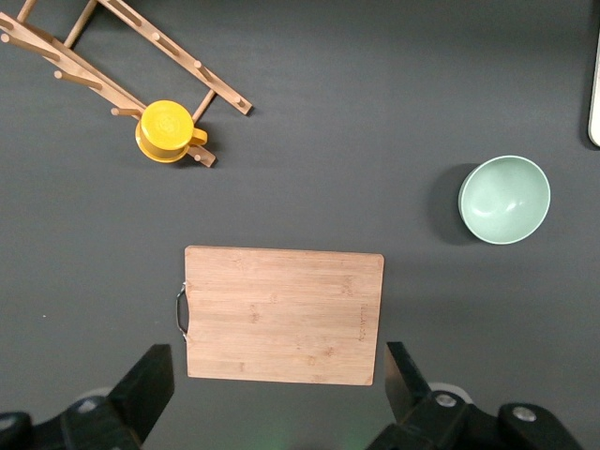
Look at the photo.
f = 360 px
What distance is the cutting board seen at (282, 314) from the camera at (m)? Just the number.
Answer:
0.622
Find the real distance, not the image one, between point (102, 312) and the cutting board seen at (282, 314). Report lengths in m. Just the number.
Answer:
0.317
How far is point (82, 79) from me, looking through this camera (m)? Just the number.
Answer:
0.462
